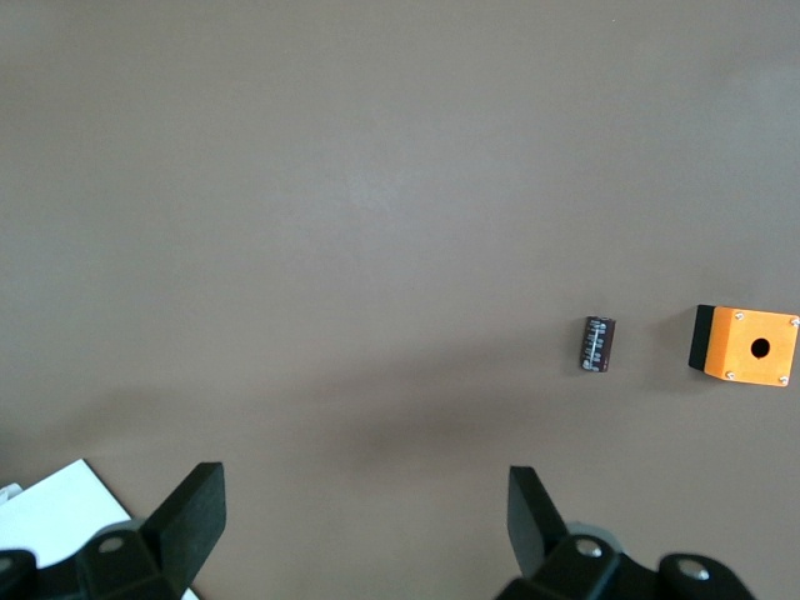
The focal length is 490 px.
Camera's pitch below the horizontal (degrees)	85
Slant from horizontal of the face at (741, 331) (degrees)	7
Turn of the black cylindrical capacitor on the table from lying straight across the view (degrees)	83
